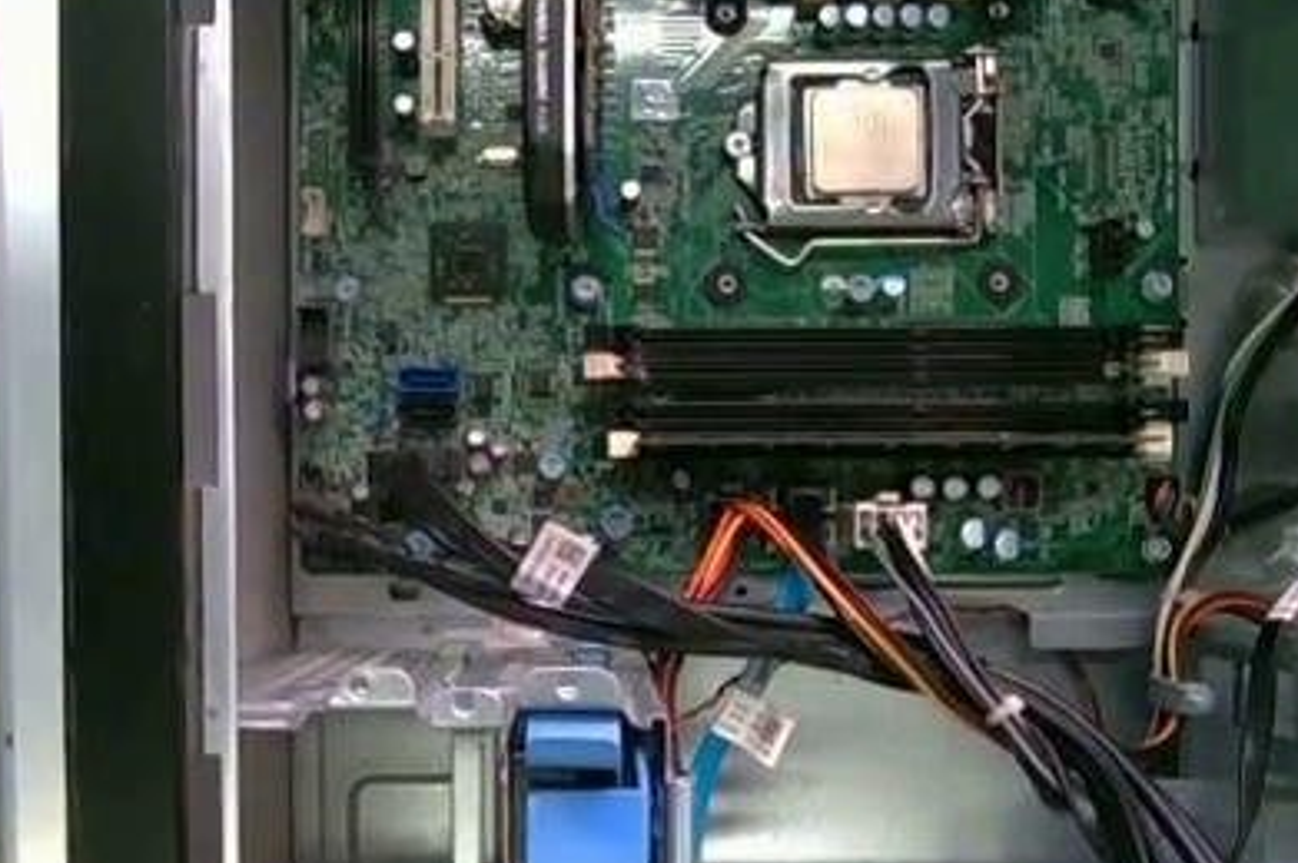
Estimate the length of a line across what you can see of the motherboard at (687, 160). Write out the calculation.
True span ≈ 24.5 cm
Opposite edges: (297, 160), (1180, 160)
Apparent span = 1180 - 297 = 883 px
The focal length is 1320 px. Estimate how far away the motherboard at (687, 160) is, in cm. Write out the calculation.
Depth = focal length · true span / apparent span = 1320 · 24.5 / 883 = 36.6 cm
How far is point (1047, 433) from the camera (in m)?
0.354
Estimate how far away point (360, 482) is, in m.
0.366
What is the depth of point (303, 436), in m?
0.367
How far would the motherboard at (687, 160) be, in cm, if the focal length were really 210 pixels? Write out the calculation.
Depth = focal length · true span / apparent span = 210 · 24.5 / 883 = 5.8 cm
